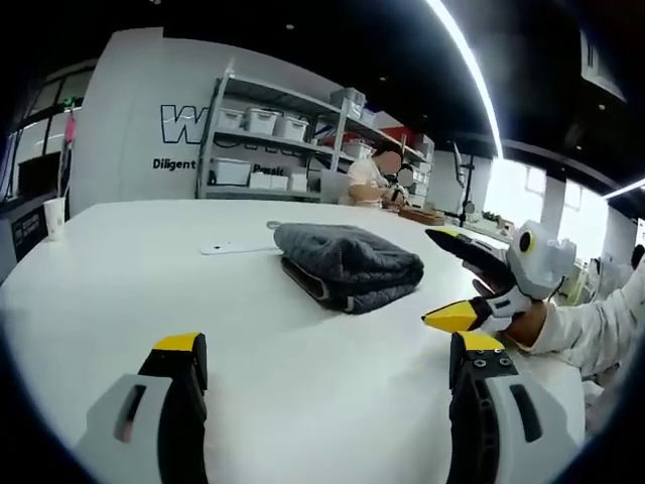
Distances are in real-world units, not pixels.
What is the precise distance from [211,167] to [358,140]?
2.517 meters

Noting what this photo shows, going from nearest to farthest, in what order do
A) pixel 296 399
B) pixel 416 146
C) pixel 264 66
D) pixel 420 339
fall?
pixel 296 399, pixel 420 339, pixel 264 66, pixel 416 146

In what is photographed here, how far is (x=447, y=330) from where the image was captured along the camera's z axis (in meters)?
0.148

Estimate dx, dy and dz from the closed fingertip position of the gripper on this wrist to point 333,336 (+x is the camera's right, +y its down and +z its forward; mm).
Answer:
(9, 38, 62)

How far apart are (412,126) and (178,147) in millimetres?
4957

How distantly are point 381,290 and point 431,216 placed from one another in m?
1.186

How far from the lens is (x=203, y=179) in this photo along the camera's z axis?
1.640m

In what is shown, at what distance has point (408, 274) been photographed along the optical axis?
0.297 metres

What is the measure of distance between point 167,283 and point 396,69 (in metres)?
3.496

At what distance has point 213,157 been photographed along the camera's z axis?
1.971m

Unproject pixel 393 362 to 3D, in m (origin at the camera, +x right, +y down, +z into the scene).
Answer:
(0.059, 0.106, 0.159)

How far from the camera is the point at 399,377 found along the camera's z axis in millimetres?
140

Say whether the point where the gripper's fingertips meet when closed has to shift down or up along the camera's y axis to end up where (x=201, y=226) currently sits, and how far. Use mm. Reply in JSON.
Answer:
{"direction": "up", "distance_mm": 86}

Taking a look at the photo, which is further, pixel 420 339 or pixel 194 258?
pixel 194 258

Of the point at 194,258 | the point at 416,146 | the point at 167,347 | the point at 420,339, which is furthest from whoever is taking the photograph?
the point at 416,146

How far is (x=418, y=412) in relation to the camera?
10.4 cm

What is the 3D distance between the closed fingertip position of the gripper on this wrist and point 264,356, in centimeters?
6.6

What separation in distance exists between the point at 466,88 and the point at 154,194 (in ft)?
14.792

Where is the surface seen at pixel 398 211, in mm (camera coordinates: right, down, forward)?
(529, -224, 1488)

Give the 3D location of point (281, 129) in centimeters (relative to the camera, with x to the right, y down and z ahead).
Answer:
(-47.8, -119.7, 201.4)

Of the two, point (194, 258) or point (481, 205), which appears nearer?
point (194, 258)

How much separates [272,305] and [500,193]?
6604 millimetres

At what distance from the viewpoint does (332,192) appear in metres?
1.722

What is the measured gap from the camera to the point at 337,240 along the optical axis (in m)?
0.227

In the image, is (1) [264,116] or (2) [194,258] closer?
(2) [194,258]

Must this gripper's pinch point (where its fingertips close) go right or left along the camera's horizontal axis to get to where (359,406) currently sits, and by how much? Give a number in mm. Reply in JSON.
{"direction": "right", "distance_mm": 25}

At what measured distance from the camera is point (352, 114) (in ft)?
8.363
